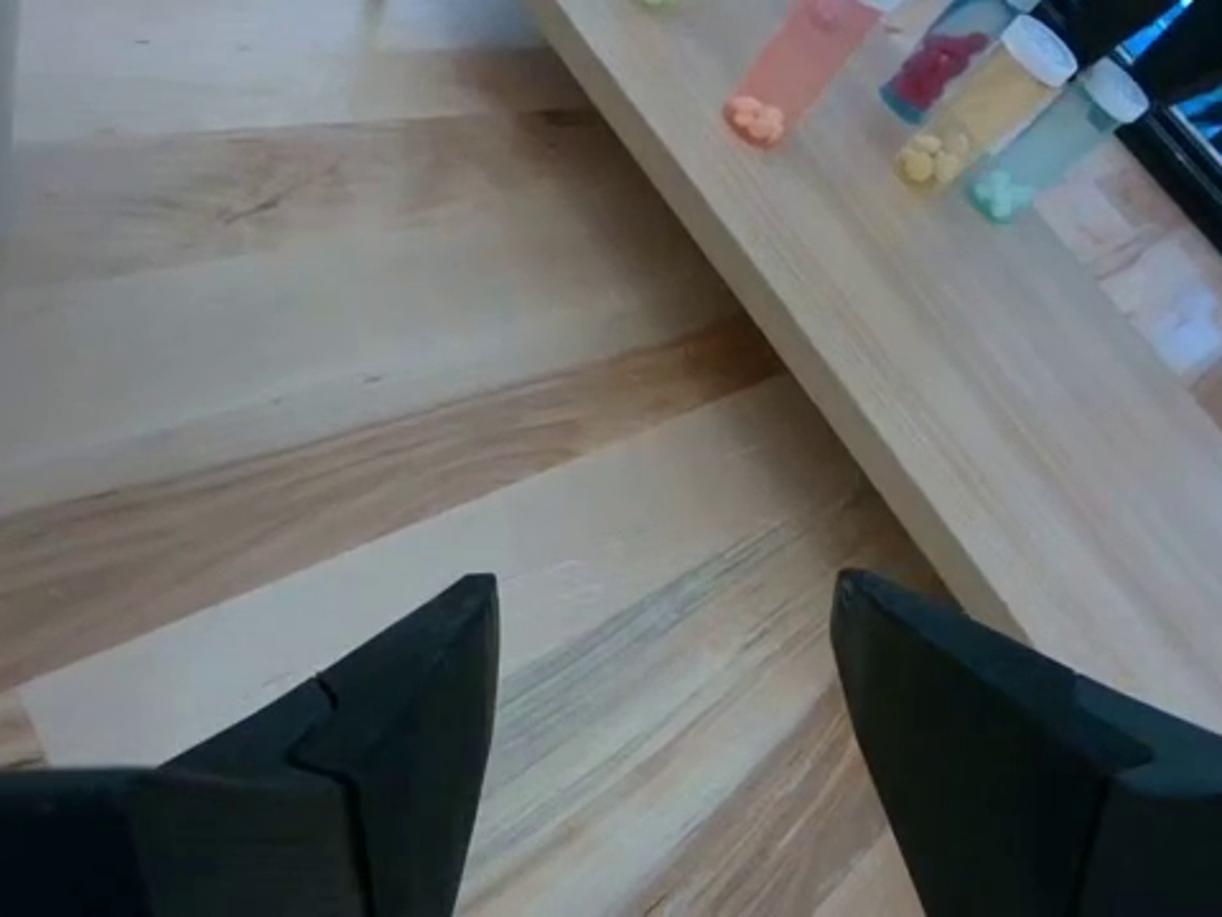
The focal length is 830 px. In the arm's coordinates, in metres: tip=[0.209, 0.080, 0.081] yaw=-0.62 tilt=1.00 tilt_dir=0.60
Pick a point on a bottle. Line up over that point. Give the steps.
Bottle: pixel (1101, 103)
Spot straight below the gripper: (432, 761)
Error right in the image ≈ 0.184 m
Error up in the image ≈ 0.221 m
Image right, in the arm's axes = (cos(yaw), sin(yaw)) = (cos(-0.62), sin(-0.62)) = (0.814, -0.581)
Image up, in the arm's axes = (-sin(yaw), cos(yaw)) = (0.581, 0.814)
Move = error right * image right + error up * image up = 0.184 * (0.814, -0.581) + 0.221 * (0.581, 0.814) = (0.278, 0.073) m
New position = tip + move = (0.209, 0.080) + (0.278, 0.073) = (0.487, 0.153) m
Distance to move = sqrt(0.278^2 + 0.073^2) = 0.287 m
Already lined up (within 0.02 m)? 0.287 >= 0.02, so no
